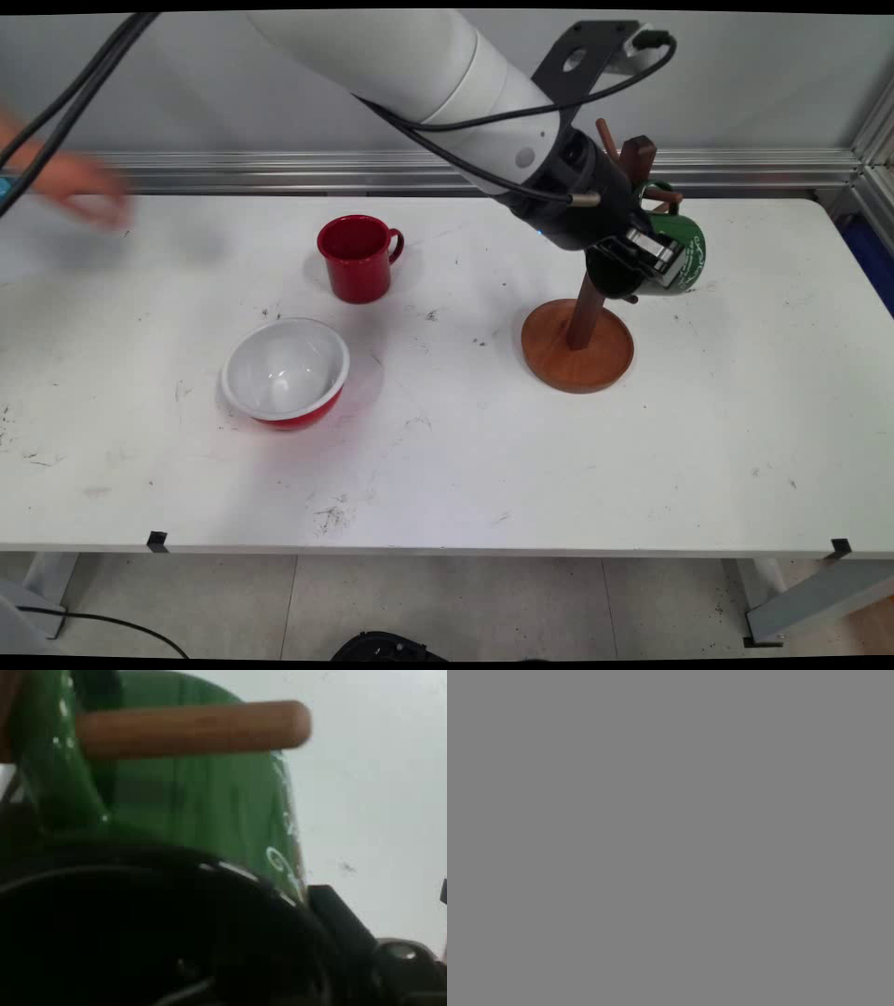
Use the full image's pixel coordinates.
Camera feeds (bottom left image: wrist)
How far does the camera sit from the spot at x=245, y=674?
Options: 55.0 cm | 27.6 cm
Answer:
55.0 cm
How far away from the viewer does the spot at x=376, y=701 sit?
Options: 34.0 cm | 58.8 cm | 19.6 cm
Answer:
58.8 cm
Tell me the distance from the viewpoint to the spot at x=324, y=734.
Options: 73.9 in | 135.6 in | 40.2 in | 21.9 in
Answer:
21.9 in
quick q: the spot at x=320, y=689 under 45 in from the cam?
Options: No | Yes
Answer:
Yes
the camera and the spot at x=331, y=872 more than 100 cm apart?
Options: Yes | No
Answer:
No
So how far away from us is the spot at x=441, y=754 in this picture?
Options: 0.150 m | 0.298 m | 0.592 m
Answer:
0.592 m
